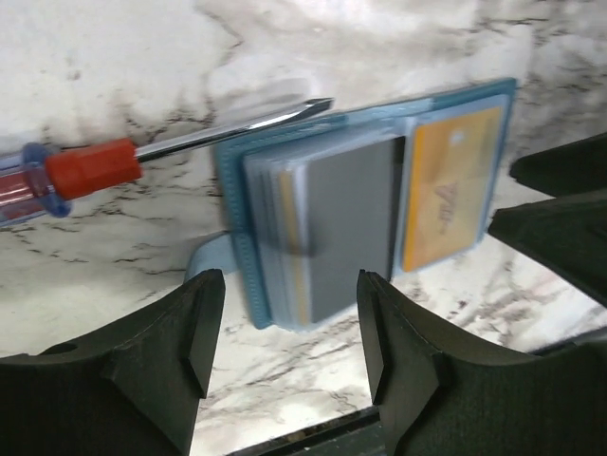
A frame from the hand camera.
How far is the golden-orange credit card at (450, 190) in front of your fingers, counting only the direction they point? The golden-orange credit card at (450, 190) lies ahead of the gripper tips, along the gripper axis, by 6.2 cm.
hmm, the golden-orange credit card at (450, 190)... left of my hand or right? The lateral correction needed for the golden-orange credit card at (450, 190) is to the right.
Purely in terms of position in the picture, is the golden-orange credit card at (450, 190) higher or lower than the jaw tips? In the picture, the golden-orange credit card at (450, 190) appears higher than the jaw tips.
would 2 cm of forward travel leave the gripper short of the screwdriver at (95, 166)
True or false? false
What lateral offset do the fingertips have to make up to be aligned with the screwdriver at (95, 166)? The side-to-side move that centers the gripper on the screwdriver at (95, 166) is 5.9 cm left.
